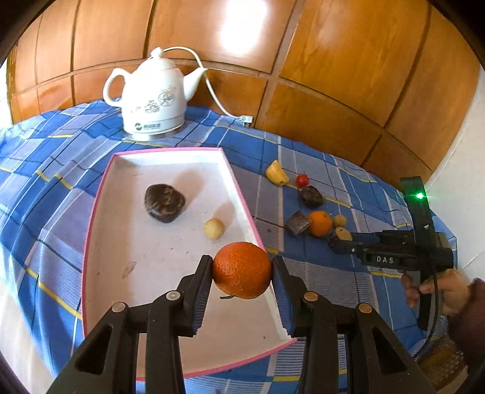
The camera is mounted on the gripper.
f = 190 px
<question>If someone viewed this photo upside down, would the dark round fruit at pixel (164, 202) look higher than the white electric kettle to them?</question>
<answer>yes</answer>
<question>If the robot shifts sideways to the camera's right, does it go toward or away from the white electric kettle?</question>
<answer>away from</answer>
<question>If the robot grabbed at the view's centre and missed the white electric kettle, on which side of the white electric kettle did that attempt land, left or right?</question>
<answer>right</answer>
